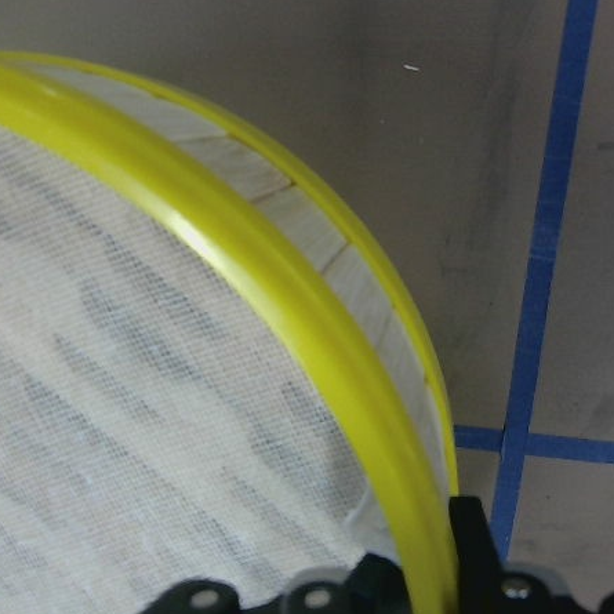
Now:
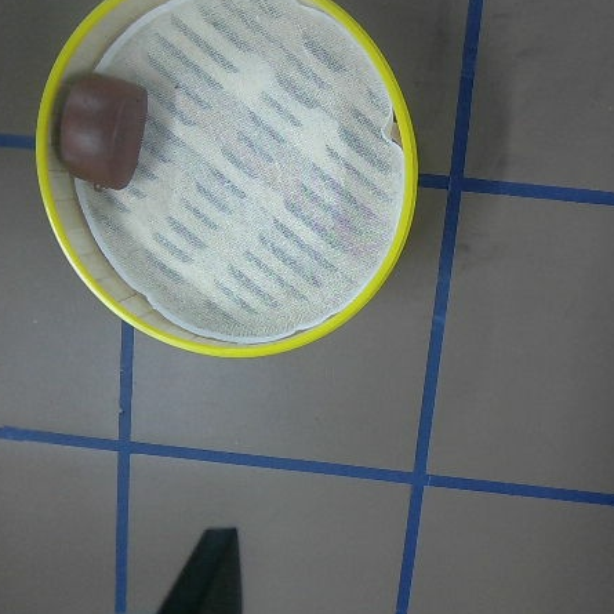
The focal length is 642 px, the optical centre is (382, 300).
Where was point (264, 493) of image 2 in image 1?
out of view
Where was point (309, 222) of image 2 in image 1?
out of view
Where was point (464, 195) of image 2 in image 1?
[529, 461]
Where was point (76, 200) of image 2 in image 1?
out of view
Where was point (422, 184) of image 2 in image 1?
[455, 442]
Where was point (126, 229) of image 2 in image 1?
out of view
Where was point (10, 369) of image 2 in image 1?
out of view
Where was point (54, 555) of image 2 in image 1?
out of view
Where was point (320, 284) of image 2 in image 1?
out of view
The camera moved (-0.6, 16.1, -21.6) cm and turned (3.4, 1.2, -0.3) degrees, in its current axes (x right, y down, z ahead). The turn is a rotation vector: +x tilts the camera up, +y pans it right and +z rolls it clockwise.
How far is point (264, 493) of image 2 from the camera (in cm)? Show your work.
Same point in image 1: out of view, so can't triangulate
Depth ≈ 53.4 cm
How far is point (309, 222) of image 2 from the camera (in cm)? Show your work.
Same point in image 1: out of view, so can't triangulate
Depth ≈ 40.1 cm
